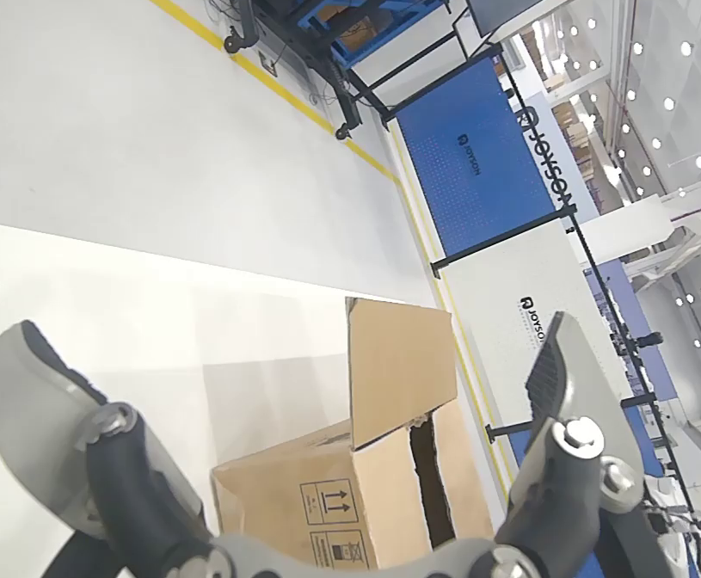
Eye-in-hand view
Estimate how far from the lens the point at (318, 31) is. (Unit: metres) A rough figure will do. Answer in a sentence. It's roughly 2.6 metres from the lens.
Could you estimate how far the box at pixel (310, 478) is from the camera? (Unit: metres) A rough figure will do. Tell me briefly. Roughly 0.3 metres from the viewpoint.
At what distance from the camera does the point at (58, 156) appear? (Unit: metres) A rough figure will do. Tell me briefly. Roughly 1.1 metres from the viewpoint.
Between the point at (418, 222) and the point at (339, 138), which is further from where the shot was taken? Answer in a sentence. The point at (418, 222) is the farther one.
Can you tell how far the point at (691, 380) is from the camera? (Unit: metres) A rough figure will do. Answer in a sentence. That's 6.1 metres.
what is distance of the point at (377, 175) to the camera
(Unit: metres) A rough figure will do. Tell me briefly. 3.0 metres from the camera.
